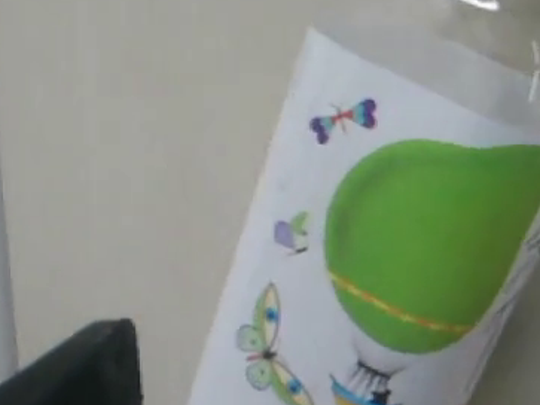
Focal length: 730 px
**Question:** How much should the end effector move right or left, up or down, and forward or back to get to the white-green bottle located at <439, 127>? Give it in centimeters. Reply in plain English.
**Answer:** The hand-frame displacement from the fingertips to the white-green bottle located at <439, 127> is 0.9 centimetres right, 3.4 centimetres up and 2.8 centimetres forward.

